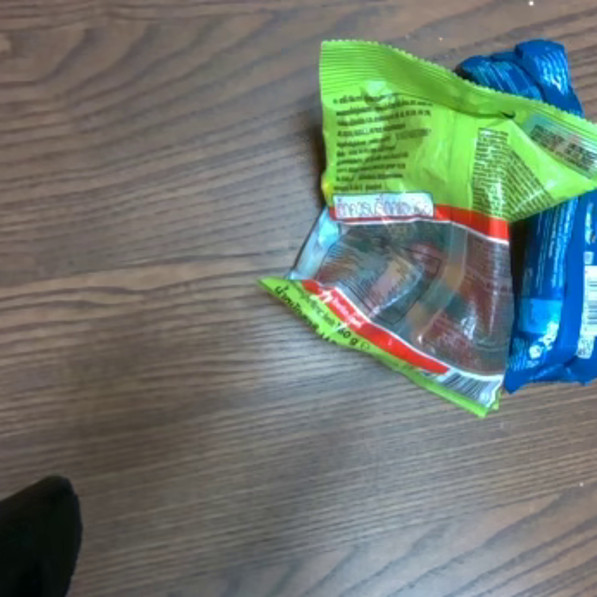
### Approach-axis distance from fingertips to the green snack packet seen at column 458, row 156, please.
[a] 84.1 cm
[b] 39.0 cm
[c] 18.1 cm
[c] 18.1 cm

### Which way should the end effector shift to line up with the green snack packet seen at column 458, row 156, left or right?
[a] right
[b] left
[a] right

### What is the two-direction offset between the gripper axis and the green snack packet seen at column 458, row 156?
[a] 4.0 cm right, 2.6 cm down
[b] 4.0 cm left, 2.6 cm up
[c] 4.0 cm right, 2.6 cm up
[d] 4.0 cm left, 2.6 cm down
[c] 4.0 cm right, 2.6 cm up

